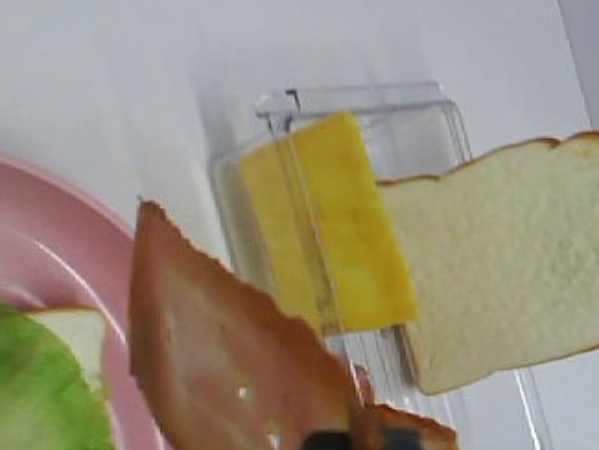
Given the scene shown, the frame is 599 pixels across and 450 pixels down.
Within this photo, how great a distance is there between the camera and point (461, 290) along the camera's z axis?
427mm

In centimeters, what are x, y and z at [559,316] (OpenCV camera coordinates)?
(12.0, 4.2, 41.2)

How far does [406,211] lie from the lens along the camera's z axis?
1.433ft

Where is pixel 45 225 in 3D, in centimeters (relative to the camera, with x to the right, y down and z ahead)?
(-8.0, 0.0, 29.5)

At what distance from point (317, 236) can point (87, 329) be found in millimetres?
95

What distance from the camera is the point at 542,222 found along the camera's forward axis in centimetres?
41.3

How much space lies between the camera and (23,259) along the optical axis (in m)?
0.297

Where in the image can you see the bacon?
(229,373)

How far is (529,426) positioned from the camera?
0.444 m

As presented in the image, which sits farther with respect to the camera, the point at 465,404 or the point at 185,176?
the point at 465,404

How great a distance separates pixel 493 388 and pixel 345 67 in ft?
0.616

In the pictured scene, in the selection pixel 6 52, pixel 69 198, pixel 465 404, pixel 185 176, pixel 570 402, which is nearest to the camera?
pixel 69 198

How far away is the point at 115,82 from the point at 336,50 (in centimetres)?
14.8

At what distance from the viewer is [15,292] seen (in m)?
0.296

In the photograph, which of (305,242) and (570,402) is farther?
(570,402)

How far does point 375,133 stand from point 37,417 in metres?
0.248

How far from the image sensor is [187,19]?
39.5 centimetres

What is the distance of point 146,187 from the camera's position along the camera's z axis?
14.08 inches
